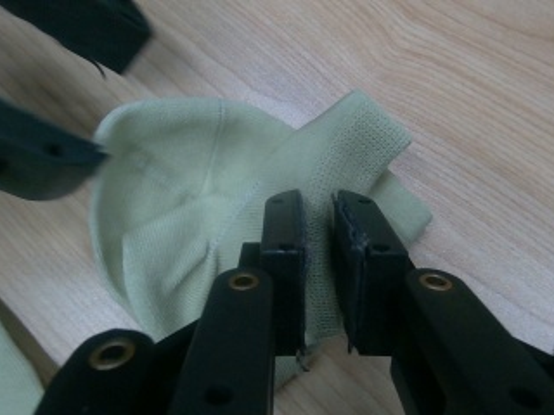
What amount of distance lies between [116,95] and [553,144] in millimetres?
160

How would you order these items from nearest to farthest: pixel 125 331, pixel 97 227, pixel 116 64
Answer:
pixel 125 331 < pixel 97 227 < pixel 116 64

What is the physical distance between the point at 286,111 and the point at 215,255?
63mm

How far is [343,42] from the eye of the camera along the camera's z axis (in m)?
0.148

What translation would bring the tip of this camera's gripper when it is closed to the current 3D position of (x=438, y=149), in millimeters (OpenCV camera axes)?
(46, -27, 17)

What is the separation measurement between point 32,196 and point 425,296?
90 mm

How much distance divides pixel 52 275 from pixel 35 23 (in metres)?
0.079

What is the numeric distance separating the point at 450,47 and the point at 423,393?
0.430 ft

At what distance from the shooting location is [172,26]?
15.7 cm

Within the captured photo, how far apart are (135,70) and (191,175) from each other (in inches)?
2.73

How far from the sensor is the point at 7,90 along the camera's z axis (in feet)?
0.495

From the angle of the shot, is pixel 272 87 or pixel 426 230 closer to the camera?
pixel 426 230

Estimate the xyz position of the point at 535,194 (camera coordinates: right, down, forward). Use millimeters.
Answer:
(85, -4, 122)

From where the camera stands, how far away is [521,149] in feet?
0.419

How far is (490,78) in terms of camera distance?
0.138 meters

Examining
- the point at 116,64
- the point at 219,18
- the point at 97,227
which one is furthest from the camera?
the point at 219,18

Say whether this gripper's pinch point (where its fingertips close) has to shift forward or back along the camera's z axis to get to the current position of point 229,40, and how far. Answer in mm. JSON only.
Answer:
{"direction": "forward", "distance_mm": 40}

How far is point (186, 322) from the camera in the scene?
9.9 cm

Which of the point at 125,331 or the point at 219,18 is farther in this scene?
the point at 219,18

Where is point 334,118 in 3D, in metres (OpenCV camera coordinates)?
(0.015, -0.023, 0.098)

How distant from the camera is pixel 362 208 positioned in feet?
0.288

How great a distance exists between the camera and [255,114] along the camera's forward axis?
10.8 centimetres

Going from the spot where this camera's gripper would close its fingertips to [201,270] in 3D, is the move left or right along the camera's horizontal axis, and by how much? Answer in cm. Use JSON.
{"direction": "left", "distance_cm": 3.0}

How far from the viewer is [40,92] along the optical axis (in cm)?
14.9

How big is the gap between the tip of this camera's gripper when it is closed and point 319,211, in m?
0.017

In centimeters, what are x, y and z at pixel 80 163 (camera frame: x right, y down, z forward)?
(-4.4, -1.0, 8.4)

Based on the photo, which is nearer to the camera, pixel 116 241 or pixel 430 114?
pixel 116 241
